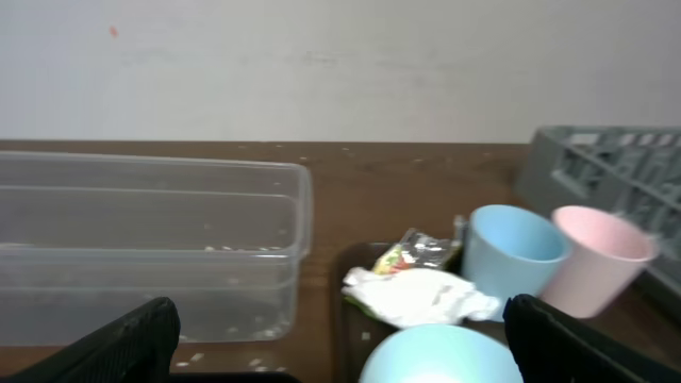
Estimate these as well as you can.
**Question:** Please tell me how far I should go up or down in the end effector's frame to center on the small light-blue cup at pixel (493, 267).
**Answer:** Down: 10.2 cm.

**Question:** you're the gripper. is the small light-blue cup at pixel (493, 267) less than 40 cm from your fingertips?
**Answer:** Yes.

